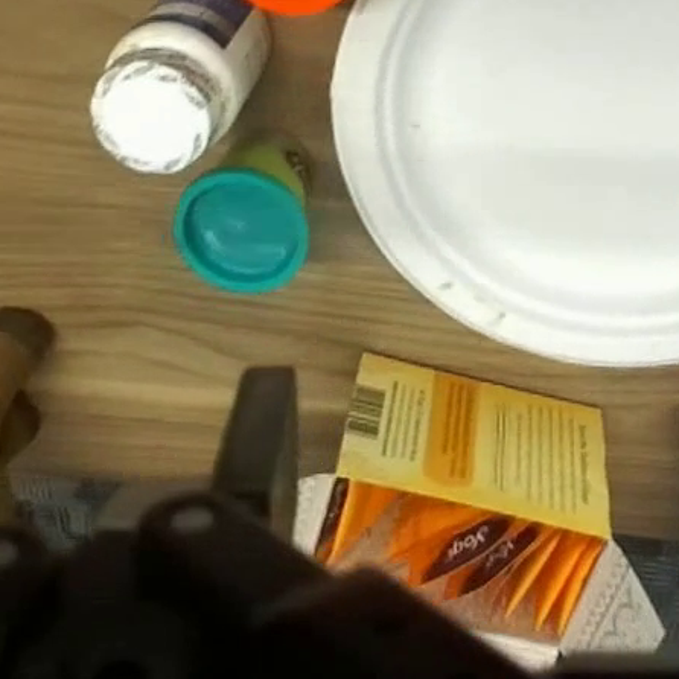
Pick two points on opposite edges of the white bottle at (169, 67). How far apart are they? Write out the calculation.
Real size ≈ 4.4 cm
Edge pixels: (131, 31), (231, 124)
Apparent size = √((231 − 131)² + (124 − 31)²) = 137 px
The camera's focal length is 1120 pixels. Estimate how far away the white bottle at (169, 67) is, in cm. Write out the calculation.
Distance = focal length × real size / apparent size = 1120 × 4.4 / 137 = 36.0 cm
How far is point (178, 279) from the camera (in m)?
0.492
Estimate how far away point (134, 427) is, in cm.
53.9
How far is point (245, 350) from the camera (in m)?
0.507
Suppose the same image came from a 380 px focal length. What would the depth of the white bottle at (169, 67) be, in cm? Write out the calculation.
Distance = focal length × real size / apparent size = 380 × 4.4 / 137 = 12.2 cm
